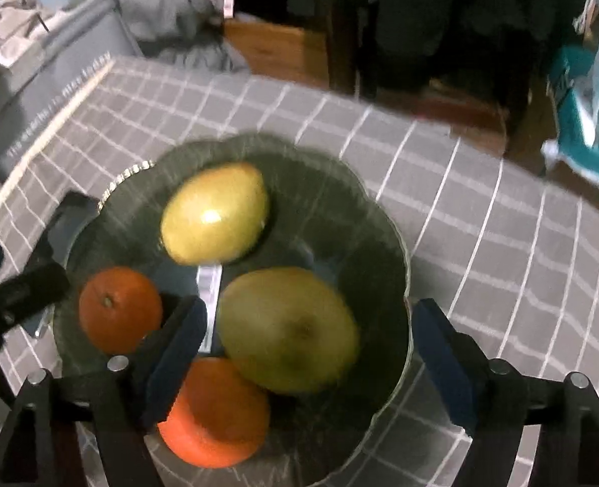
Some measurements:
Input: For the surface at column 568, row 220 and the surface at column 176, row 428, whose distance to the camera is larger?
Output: The surface at column 568, row 220.
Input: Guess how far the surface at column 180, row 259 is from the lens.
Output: About 19.8 centimeters.
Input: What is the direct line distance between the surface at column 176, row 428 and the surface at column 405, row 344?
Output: About 12.2 centimeters.
